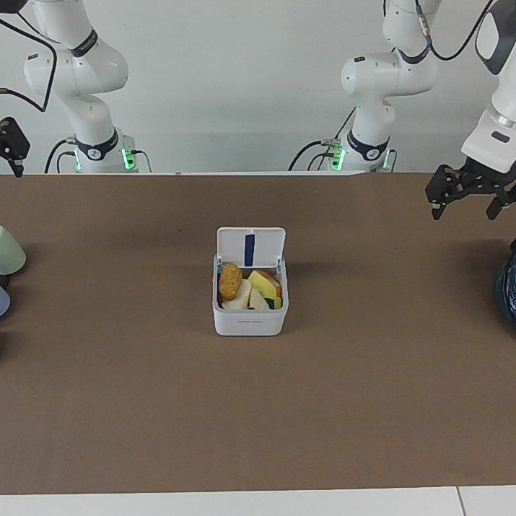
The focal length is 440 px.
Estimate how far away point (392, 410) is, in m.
0.866
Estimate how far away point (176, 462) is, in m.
0.803
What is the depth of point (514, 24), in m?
0.530
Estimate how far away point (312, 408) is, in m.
0.865
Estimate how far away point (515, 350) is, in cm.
95.1
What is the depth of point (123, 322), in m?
0.966
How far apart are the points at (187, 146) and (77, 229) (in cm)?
96.1
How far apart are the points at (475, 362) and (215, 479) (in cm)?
58.2
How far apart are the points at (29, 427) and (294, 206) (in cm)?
79.2
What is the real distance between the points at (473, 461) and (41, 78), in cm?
125.7
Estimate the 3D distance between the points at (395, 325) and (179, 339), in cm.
47.3
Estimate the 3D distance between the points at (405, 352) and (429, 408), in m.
0.121
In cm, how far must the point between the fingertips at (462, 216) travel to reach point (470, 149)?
20.7
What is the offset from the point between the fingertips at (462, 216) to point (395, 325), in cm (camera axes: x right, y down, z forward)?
-3.1, 21.9, 23.1
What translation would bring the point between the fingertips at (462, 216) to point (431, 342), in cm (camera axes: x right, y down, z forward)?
3.7, 25.0, 20.5
